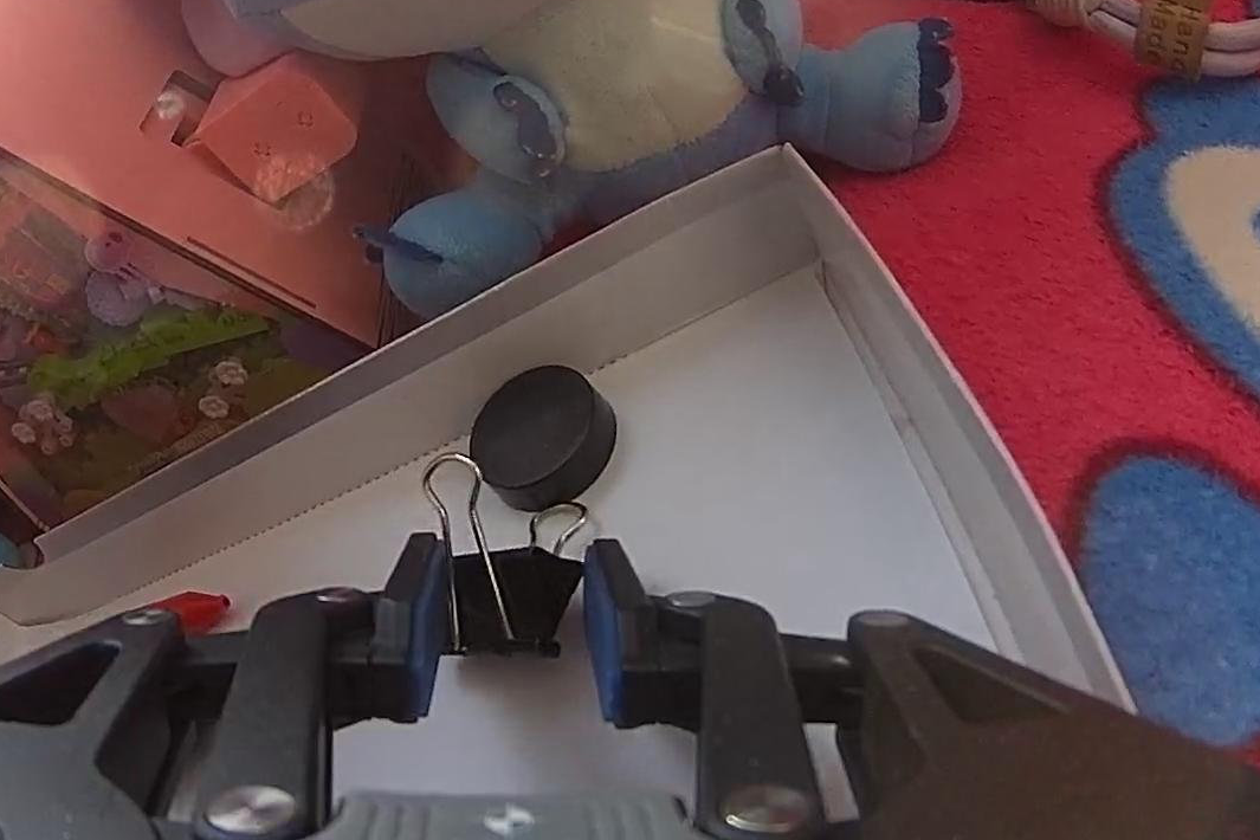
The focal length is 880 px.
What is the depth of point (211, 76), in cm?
25.1
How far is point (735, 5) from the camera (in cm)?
19.3
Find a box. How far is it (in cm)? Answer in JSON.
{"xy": [938, 373], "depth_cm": 12.5}
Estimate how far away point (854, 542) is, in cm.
14.8
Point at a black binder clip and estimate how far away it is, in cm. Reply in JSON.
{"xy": [512, 598], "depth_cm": 15.3}
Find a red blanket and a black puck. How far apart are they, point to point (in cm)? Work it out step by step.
Red blanket: pixel (1234, 302), depth ~ 12.5 cm
Black puck: pixel (544, 438), depth ~ 19.1 cm
Gap in the image plane ~ 13.2 cm
Depth gap = 19.1 - 12.5 = 6.6 cm
Straight-line distance = sqrt(gap in the image plane**2 + depth gap**2) = sqrt(13.2**2 + 6.6**2) = 14.8 cm
